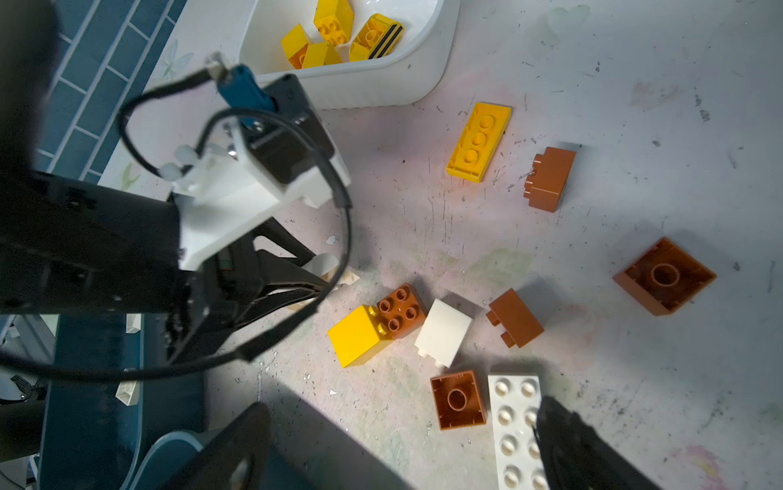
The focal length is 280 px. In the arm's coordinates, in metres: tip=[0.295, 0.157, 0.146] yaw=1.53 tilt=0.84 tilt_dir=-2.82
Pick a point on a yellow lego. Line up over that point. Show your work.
Yellow lego: at (490, 116)
Where the gripper would land: (457, 378)
Error right in the picture: about 0.045 m
Error up in the picture: about 0.201 m
Picture right, in the arm's axes = (cos(yaw), sin(yaw)) = (cos(1.53), sin(1.53)) = (0.041, 0.999)
Picture up, in the arm's axes = (-sin(yaw), cos(yaw)) = (-0.999, 0.041)
Move = error right * picture right + error up * picture up = 0.045 * (0.041, 0.999) + 0.201 * (-0.999, 0.041) = (-0.199, 0.053) m
Goal = tip + move = (0.295, 0.157) + (-0.199, 0.053) = (0.096, 0.210) m
Distance to move = sqrt((-0.199)^2 + 0.053^2) = 0.206 m
Lined up already (within 0.02 m)? 0.206 >= 0.02, so no
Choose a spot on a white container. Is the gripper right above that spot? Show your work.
White container: at (395, 79)
Where the gripper would land: (457, 378)
Error right in the picture: about -0.032 m
Error up in the picture: about 0.239 m
Picture right, in the arm's axes = (cos(yaw), sin(yaw)) = (cos(1.53), sin(1.53)) = (0.041, 0.999)
Picture up, in the arm's axes = (-sin(yaw), cos(yaw)) = (-0.999, 0.041)
Move = error right * picture right + error up * picture up = -0.032 * (0.041, 0.999) + 0.239 * (-0.999, 0.041) = (-0.240, -0.022) m
Goal = tip + move = (0.295, 0.157) + (-0.240, -0.022) = (0.055, 0.135) m
Distance to move = sqrt((-0.240)^2 + (-0.022)^2) = 0.241 m
Lined up (within 0.02 m)? 0.241 >= 0.02, so no
